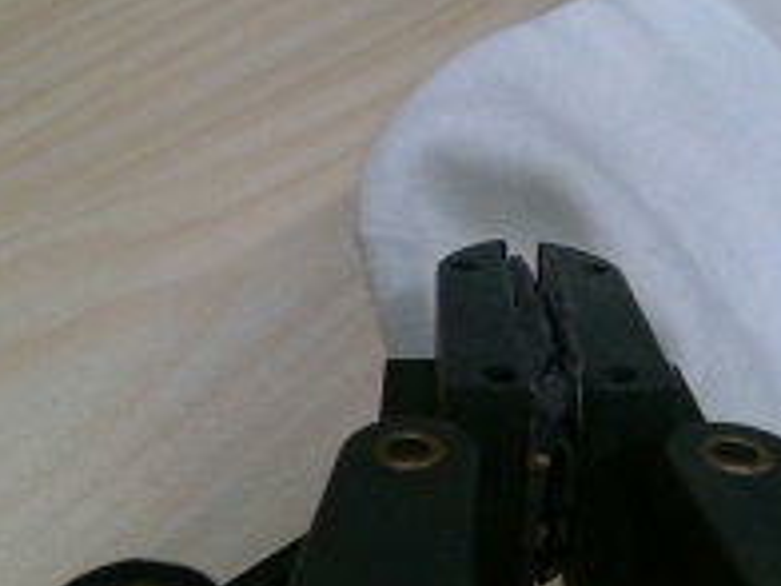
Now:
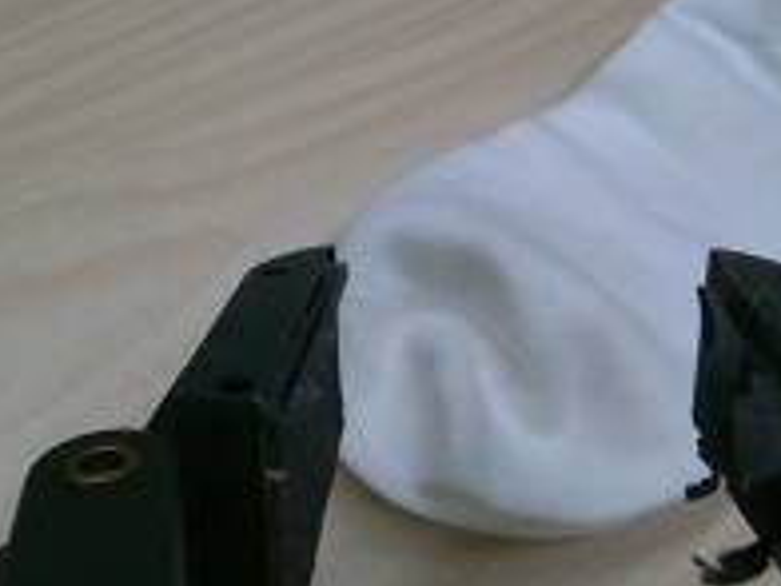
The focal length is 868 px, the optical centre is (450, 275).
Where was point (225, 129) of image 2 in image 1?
[210, 161]
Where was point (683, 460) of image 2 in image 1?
hidden
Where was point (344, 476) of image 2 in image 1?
hidden
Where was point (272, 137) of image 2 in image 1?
[261, 167]
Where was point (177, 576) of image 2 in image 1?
on the gripper
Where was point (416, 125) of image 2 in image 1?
hidden
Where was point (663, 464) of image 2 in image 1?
hidden
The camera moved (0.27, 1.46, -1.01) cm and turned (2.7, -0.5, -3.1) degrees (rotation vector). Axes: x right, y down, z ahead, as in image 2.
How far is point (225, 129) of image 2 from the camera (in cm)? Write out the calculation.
Same point in image 1: (210, 161)
Lens distortion: small
Without the rotation = (210, 161) rotated by (-2.7, 0.5, 3.1) degrees = (225, 190)
Shift in y = 190 - 129 = 61 px
Pixels from centre = 190 - 275 = -85 px
Depth = (focal length · move down - pixels from centre · move ahead) / shift = (868 · 1.46 - (-85) · (-1.01)) / 61 = (1267.28 - 85.85) / 61 = 1181.43 / 61 = 19.4 cm
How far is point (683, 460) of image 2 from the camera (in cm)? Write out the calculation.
Same point in image 1: hidden, so can't triangulate
Depth ≈ 14.1 cm
